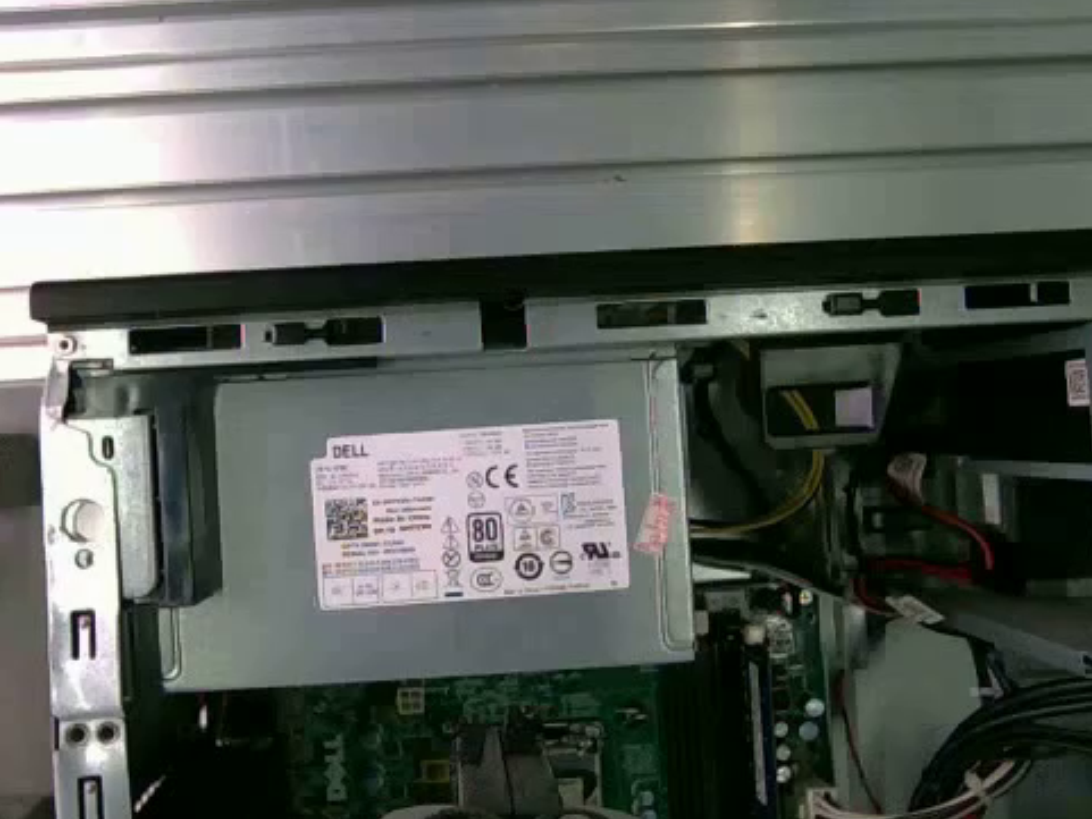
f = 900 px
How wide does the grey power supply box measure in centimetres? 7.7 cm
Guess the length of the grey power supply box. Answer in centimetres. 11.7 cm
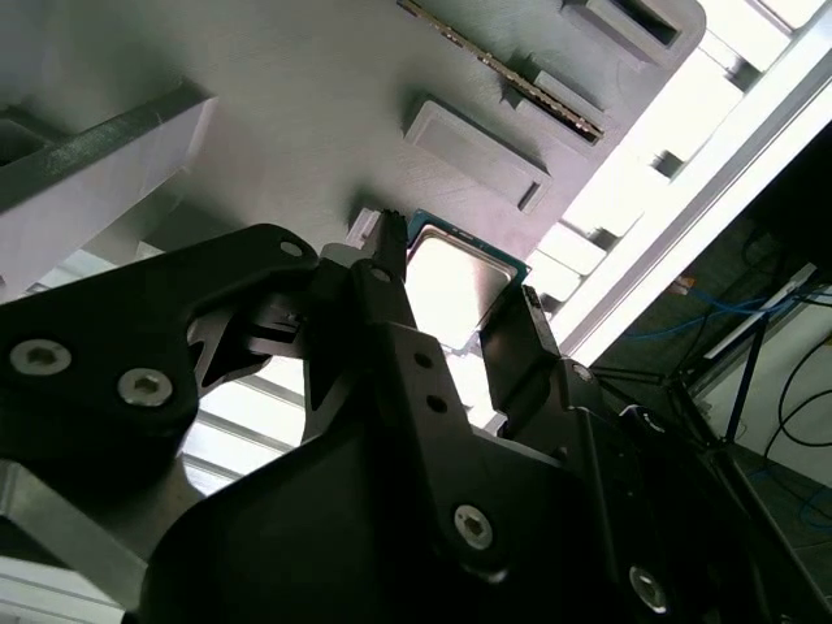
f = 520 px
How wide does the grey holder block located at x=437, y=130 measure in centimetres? 1.7 cm
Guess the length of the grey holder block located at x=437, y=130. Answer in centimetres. 5.7 cm
